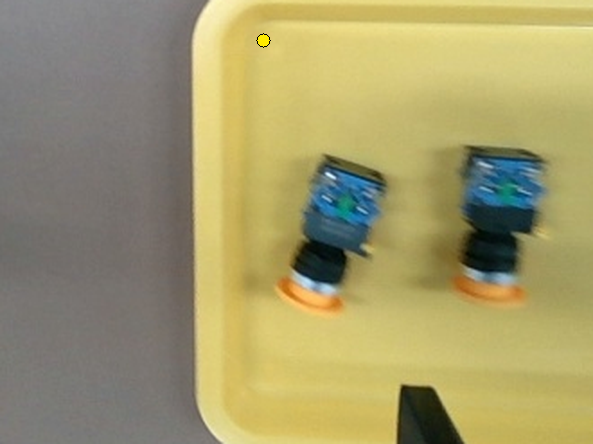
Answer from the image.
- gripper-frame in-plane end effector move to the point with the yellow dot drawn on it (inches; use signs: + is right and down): 0.8, -3.7
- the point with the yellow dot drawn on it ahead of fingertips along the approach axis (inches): 8.4
